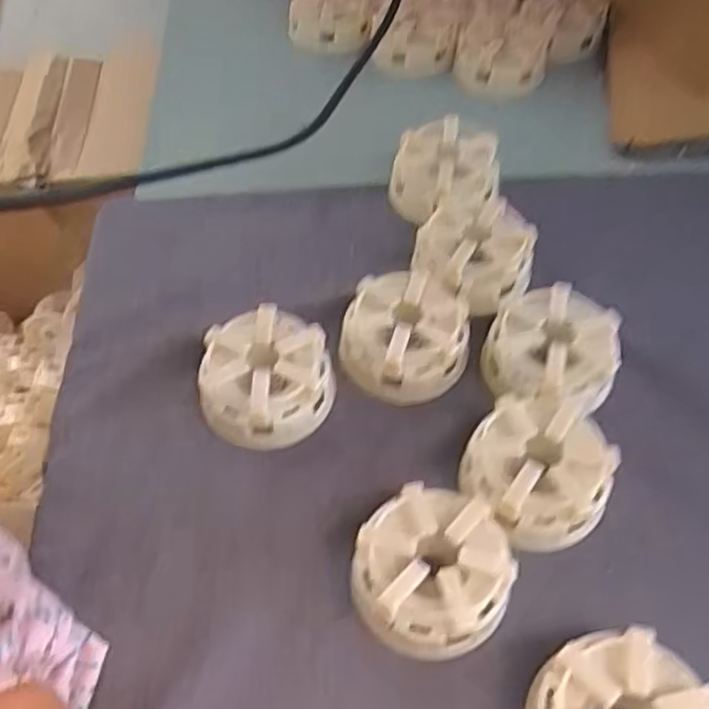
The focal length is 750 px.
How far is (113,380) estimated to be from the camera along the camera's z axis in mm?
393

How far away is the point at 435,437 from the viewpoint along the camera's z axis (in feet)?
1.20

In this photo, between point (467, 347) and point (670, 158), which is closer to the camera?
point (467, 347)

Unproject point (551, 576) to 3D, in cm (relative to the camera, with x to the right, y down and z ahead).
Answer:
(8.7, 9.8, 32.9)

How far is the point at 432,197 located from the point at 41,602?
298 millimetres

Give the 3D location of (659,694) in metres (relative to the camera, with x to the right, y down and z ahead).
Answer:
(0.113, 0.125, 0.275)

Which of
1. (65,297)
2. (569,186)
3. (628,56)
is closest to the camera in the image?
(569,186)

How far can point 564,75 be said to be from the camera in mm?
551

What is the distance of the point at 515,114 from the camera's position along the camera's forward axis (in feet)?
1.69

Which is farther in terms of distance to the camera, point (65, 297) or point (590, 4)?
point (65, 297)

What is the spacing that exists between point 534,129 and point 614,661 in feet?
1.15

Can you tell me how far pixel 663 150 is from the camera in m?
0.49

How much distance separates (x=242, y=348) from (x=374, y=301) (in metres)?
0.07

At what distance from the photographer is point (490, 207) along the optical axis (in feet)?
1.41

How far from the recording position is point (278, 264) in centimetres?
45.7

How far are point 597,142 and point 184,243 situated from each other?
0.936ft

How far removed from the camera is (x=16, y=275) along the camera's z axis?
1092 millimetres

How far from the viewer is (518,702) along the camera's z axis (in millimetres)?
300

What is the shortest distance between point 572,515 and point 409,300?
5.38 inches

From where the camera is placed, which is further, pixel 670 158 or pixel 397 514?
pixel 670 158

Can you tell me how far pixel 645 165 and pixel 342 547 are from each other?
32.8 centimetres

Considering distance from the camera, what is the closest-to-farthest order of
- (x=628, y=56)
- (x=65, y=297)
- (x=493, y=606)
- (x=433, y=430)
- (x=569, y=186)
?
1. (x=493, y=606)
2. (x=433, y=430)
3. (x=569, y=186)
4. (x=628, y=56)
5. (x=65, y=297)

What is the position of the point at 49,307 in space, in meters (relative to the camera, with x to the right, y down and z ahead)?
(-0.434, -0.067, 1.063)
